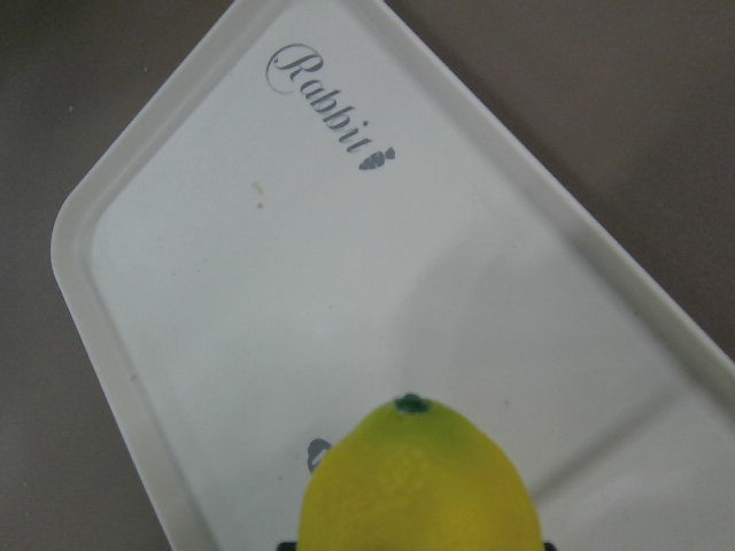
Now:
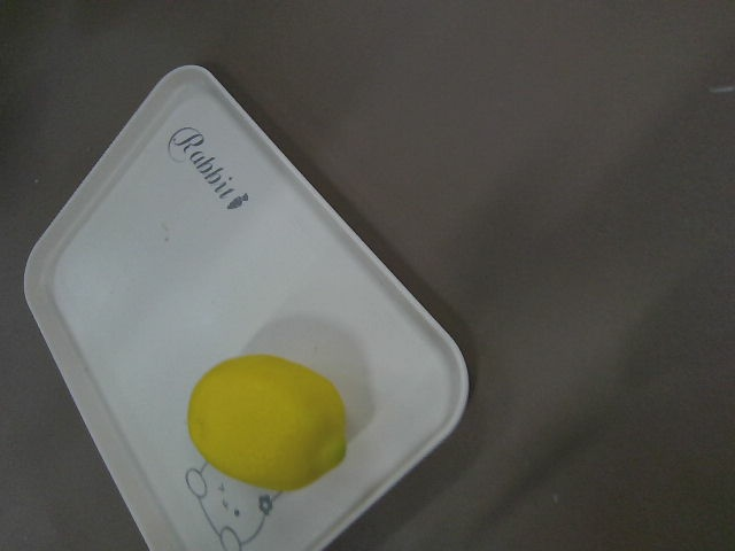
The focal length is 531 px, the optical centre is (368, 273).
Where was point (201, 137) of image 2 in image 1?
[319, 59]
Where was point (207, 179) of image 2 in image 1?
[327, 122]
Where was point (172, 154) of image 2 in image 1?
[273, 82]
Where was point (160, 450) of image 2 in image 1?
[239, 509]
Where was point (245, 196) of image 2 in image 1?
[389, 152]
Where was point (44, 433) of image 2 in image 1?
[71, 453]
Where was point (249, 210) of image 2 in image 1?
[397, 174]
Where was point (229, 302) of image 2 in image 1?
[357, 310]
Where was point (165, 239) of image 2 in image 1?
[258, 205]
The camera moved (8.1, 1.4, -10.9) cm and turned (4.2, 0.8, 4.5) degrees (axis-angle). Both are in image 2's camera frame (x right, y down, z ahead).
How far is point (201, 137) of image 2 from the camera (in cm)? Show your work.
In image 1: (319, 59)
Lens distortion: small
Without the rotation = (319, 59) rotated by (-4.2, -0.8, -4.5) degrees = (298, 107)
Parallax in x = 298 − 201 = 97 px
Pixels from centre = 298 − 368 = -70 px
Depth = (focal length × move right − pixels from centre × move ahead) / parallax = (531 × 8.1 − (-70) × (-10.9)) / 97 = (4301.1 − 763) / 97 = 3538.1 / 97 = 36.5 cm
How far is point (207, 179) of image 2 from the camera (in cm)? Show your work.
In image 1: (327, 122)
Lens distortion: small
Without the rotation = (327, 122) rotated by (-4.2, -0.8, -4.5) degrees = (310, 167)
Parallax in x = 310 − 207 = 103 px
Pixels from centre = 310 − 368 = -58 px
Depth = (focal length × move right − pixels from centre × move ahead) / parallax = (531 × 8.1 − (-58) × (-10.9)) / 103 = (4301.1 − 632.2) / 103 = 3668.9 / 103 = 35.6 cm
